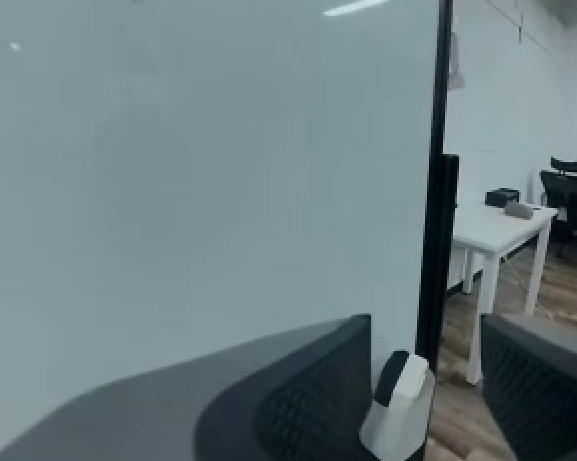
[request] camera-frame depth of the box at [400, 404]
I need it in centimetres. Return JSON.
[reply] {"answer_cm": 25.6}
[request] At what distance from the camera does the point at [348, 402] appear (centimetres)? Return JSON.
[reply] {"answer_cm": 9.4}
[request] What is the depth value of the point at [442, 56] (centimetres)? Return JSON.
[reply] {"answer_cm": 24.3}
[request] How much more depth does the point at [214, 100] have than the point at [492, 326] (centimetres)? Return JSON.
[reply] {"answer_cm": 9.3}
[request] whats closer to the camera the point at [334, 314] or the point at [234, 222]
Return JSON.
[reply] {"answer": "point at [234, 222]"}
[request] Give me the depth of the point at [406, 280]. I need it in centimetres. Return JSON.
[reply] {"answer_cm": 31.1}
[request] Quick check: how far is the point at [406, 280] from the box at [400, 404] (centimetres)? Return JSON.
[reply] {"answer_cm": 12.5}
